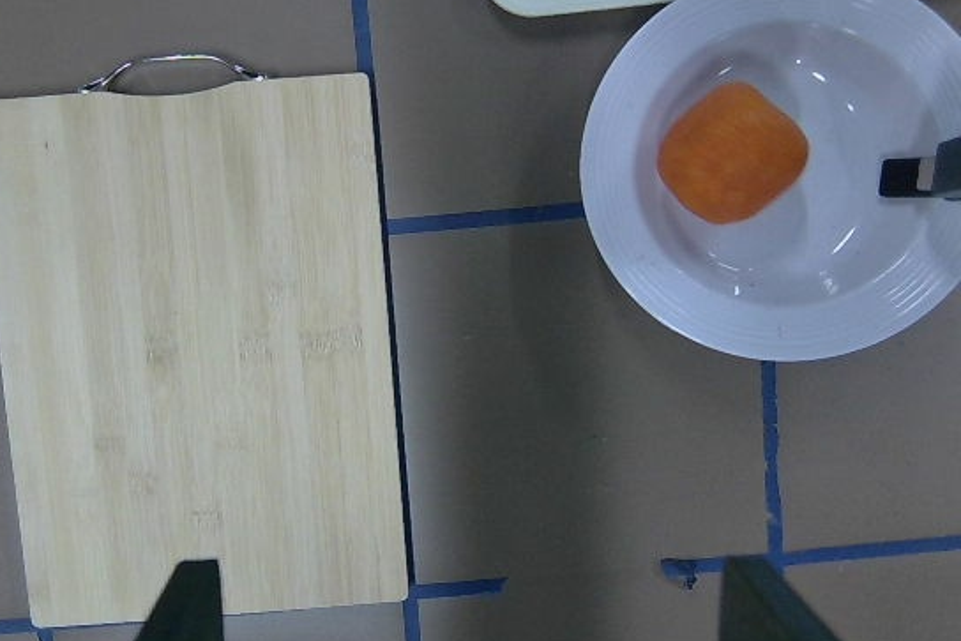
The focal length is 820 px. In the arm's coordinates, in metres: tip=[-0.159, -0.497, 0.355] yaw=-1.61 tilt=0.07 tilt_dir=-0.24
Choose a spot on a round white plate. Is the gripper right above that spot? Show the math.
Round white plate: pixel (817, 278)
Spot straight below the gripper: (417, 351)
Error right in the picture ≈ 0.251 m
Error up in the picture ≈ 0.043 m
Picture right, in the arm's axes = (cos(yaw), sin(yaw)) = (cos(-1.61), sin(-1.61)) = (-0.039, -0.999)
Picture up, in the arm's axes = (-sin(yaw), cos(yaw)) = (0.999, -0.039)
Move = error right × picture right + error up × picture up = 0.251 × (-0.039, -0.999) + 0.043 × (0.999, -0.039) = (0.033, -0.252) m
New position = tip + move = (-0.159, -0.497) + (0.033, -0.252) = (-0.126, -0.749) m
Distance to move = √(0.033² + (-0.252)²) = 0.254 m
Lined up (within 0.02 m)? 0.254 ≥ 0.02, so no
